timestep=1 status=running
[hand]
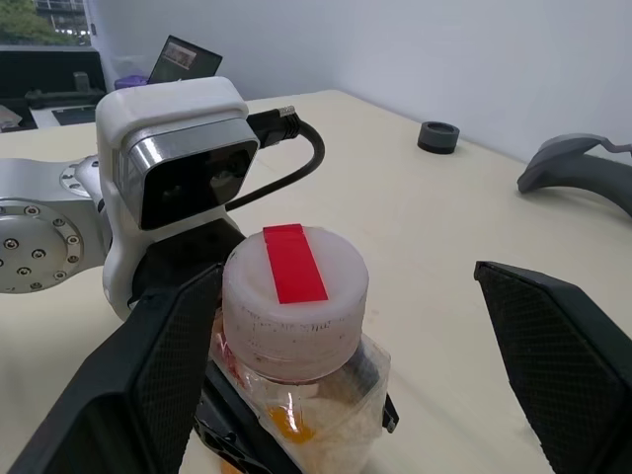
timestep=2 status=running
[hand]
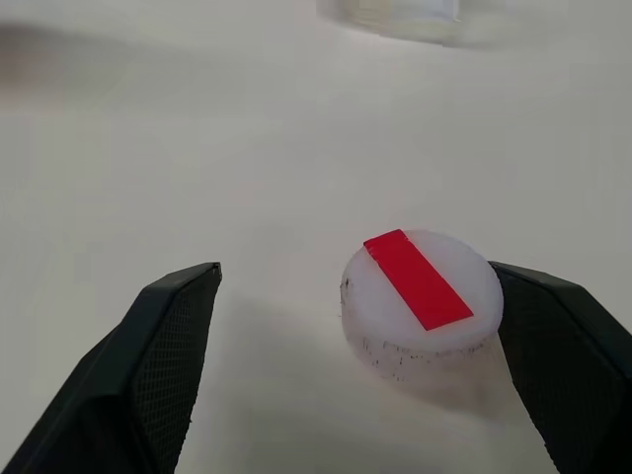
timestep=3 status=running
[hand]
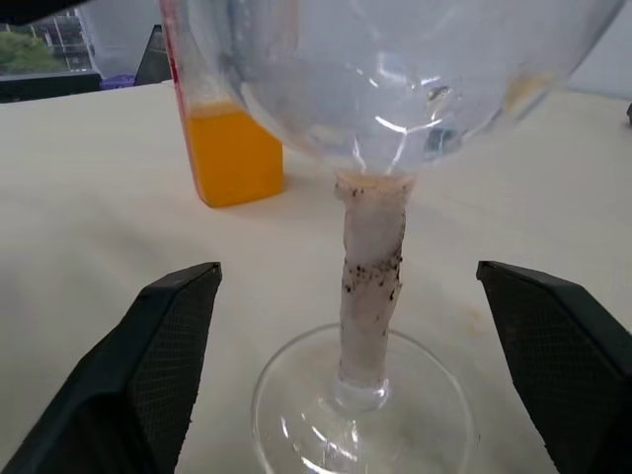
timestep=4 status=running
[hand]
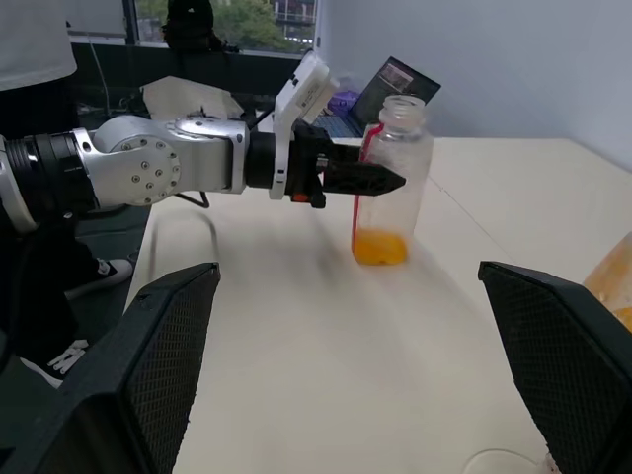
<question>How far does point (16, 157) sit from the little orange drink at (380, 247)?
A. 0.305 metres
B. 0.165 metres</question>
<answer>A</answer>
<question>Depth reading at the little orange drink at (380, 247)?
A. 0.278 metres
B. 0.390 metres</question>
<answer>B</answer>
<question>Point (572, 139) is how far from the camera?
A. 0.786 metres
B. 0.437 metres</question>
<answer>A</answer>
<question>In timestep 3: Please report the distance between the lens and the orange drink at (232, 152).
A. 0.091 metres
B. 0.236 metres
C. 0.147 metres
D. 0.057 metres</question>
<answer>B</answer>
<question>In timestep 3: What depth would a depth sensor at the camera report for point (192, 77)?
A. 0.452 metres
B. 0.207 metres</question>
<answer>B</answer>
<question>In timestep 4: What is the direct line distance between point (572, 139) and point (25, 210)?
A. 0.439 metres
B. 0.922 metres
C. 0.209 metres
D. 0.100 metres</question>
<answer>B</answer>
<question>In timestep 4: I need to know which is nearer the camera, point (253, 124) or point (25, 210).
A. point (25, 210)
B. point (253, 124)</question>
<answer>A</answer>
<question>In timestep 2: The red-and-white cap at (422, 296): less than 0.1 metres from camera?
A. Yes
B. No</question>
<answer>A</answer>
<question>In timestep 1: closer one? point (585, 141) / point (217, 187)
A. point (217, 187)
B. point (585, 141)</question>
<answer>A</answer>
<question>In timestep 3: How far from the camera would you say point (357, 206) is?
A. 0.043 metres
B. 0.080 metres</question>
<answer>B</answer>
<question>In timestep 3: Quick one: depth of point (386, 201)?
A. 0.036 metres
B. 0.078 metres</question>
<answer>B</answer>
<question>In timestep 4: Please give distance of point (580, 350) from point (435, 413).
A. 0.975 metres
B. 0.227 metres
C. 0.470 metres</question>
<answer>B</answer>
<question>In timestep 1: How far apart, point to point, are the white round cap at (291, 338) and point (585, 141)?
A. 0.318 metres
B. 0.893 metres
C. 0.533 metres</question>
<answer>C</answer>
